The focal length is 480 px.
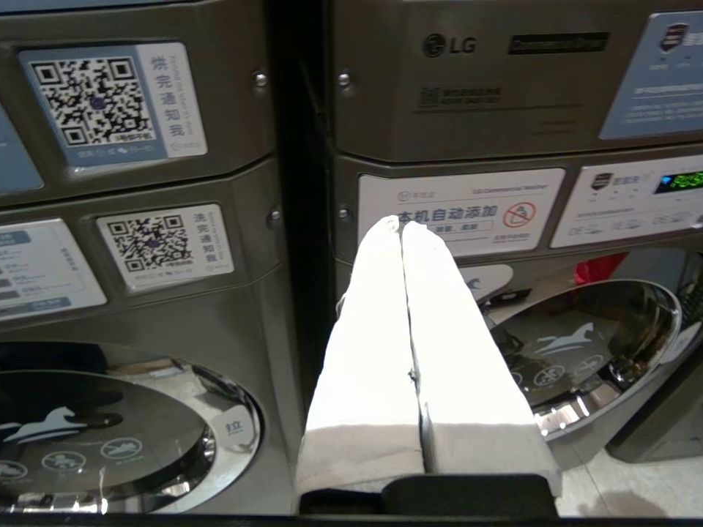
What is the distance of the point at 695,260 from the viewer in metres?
0.64

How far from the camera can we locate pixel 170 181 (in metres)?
0.39

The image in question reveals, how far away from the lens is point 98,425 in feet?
2.14

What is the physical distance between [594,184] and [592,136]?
0.06 metres

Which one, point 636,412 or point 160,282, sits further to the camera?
point 636,412

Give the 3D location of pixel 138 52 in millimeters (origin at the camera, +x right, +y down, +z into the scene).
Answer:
(-142, -141, 321)

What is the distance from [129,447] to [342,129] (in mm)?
580

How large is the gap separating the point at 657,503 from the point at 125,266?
1372 millimetres

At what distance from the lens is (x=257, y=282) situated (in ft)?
1.70

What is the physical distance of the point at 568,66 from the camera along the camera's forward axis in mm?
376

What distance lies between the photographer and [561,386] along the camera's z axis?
837mm

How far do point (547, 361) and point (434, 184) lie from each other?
459 millimetres

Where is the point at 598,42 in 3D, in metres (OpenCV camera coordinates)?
(0.189, -0.169, 0.365)

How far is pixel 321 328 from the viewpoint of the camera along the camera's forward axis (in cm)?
66.5

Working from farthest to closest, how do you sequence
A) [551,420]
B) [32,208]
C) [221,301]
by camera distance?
[551,420] > [221,301] > [32,208]

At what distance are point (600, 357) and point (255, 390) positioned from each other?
0.57 metres

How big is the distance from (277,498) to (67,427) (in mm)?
477

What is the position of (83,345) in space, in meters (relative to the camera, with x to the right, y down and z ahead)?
(-0.298, 0.092, 0.532)

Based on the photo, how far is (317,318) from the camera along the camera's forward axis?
0.65m

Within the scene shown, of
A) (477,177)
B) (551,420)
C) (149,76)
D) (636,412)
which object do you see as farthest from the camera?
(636,412)

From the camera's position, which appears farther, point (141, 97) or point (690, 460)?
point (690, 460)

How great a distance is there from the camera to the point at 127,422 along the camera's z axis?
66.2 centimetres
